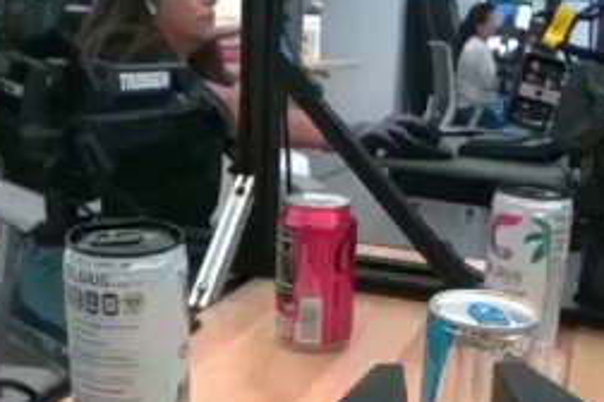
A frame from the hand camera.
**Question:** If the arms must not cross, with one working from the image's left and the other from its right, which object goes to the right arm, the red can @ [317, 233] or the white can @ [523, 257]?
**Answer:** the white can

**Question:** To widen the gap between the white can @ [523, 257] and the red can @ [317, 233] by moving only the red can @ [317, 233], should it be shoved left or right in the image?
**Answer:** left

